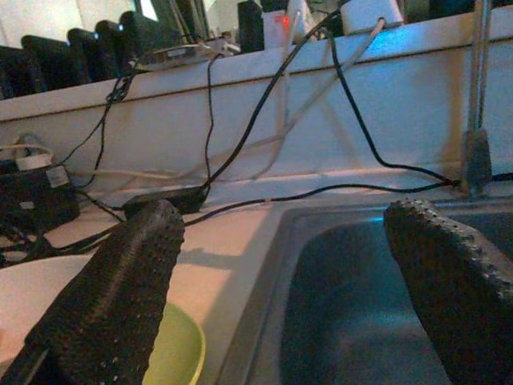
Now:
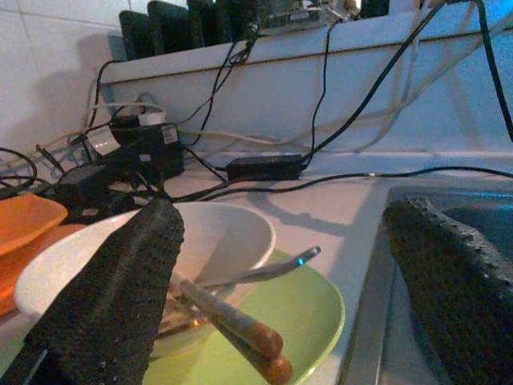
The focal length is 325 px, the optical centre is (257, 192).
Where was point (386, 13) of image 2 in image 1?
[262, 48]
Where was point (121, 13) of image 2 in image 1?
out of view
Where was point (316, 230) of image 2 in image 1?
[206, 266]
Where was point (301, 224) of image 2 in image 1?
[192, 260]
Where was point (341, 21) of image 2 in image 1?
[221, 56]
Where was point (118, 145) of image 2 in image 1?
out of view
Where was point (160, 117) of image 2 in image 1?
[44, 159]
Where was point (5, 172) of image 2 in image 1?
out of view
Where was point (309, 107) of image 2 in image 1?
[202, 138]
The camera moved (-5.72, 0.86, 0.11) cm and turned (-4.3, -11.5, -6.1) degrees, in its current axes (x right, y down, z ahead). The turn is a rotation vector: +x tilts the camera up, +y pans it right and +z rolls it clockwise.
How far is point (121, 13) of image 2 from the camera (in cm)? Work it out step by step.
In image 1: out of view, so can't triangulate
Estimated depth ≈ 70.0 cm
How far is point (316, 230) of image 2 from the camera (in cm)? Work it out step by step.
In image 1: (206, 266)
Lens distortion: small
Corrected for the turn = (206, 266) rotated by (4.3, 11.5, 6.1) degrees = (266, 238)
Shift in x = 266 - 316 = -50 px
Pixels from centre = 266 - 257 = 9 px
Depth = (focal length · move right - pixels from centre · move ahead) / shift = (325 · (-5.72) - 9 · 0.11) / (-50) = (-1859 - 0.99) / (-50) = -1859.99 / (-50) = 37.2 cm
